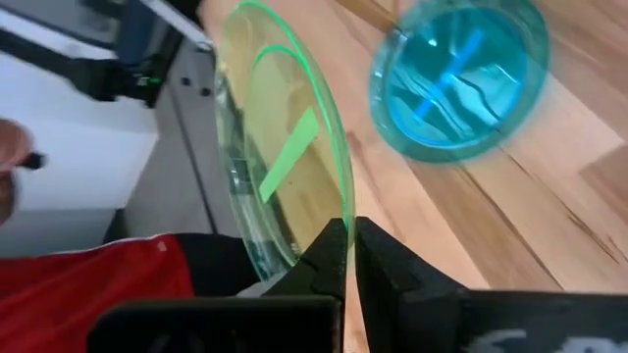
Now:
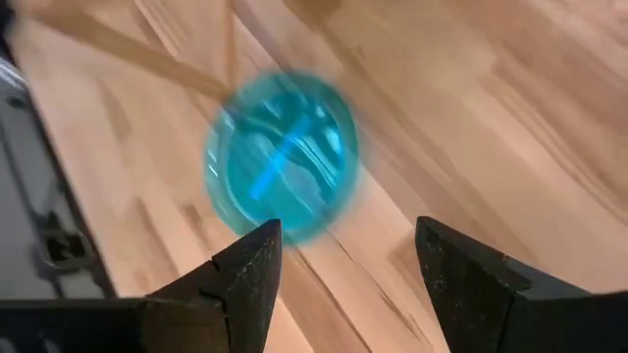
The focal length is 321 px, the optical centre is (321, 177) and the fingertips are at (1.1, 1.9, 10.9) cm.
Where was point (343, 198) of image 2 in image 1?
[522, 112]
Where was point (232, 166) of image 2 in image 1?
[395, 89]
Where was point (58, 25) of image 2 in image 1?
out of view
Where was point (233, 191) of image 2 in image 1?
[395, 114]
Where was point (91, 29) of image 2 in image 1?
out of view
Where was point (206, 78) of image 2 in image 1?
[374, 2]
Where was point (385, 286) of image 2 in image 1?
[572, 204]
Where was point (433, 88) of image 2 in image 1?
out of view
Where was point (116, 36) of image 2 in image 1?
out of view
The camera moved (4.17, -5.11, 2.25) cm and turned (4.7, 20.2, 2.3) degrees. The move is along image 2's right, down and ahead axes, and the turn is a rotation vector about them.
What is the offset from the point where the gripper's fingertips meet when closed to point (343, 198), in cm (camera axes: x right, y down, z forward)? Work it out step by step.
In image 1: (522, 112)
Lens distortion: small
With the camera's turn undone = (522, 112) rotated by (-4.7, -20.2, -2.3) degrees = (385, 141)
Shift in y = 141 - 198 = -57 px
Pixels from centre = 141 - 177 = -36 px
Depth = (focal length * move down - pixels from centre * move ahead) / shift = (321 * (-5.11) - (-36) * 2.25) / (-57) = (-1640.31 - (-81)) / (-57) = -1559.31 / (-57) = 27.4 cm
Right of the camera = (x - centre x) * depth / focal length = (343 - 321) * 27.4 / 321 = 1.9 cm
Down from the camera = (y - centre y) * depth / focal length = (198 - 177) * 27.4 / 321 = 1.8 cm
Offset = (right, down, depth) - fingertips = (1.9, 1.8, 27.4) - (1.1, 1.9, 10.9) = (0.8, -0.1, 16.5) cm
Between the fingers? no
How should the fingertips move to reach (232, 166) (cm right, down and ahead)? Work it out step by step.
In image 1: (395, 89)
Lens distortion: small
With the camera's turn undone = (395, 89) rotated by (-4.7, -20.2, -2.3) degrees = (277, 118)
Shift in y = 118 - 166 = -48 px
Pixels from centre = 118 - 177 = -59 px
Depth = (focal length * move down - pixels from centre * move ahead) / shift = (321 * (-5.11) - (-59) * 2.25) / (-48) = (-1640.31 - (-132.75)) / (-48) = -1507.56 / (-48) = 31.4 cm
Right of the camera = (x - centre x) * depth / focal length = (232 - 321) * 31.4 / 321 = -8.7 cm
Down from the camera = (y - centre y) * depth / focal length = (166 - 177) * 31.4 / 321 = -1.1 cm
Offset = (right, down, depth) - fingertips = (-8.7, -1.1, 31.4) - (1.1, 1.9, 10.9) = (-9.8, -3.0, 20.5) cm
Between the fingers? no
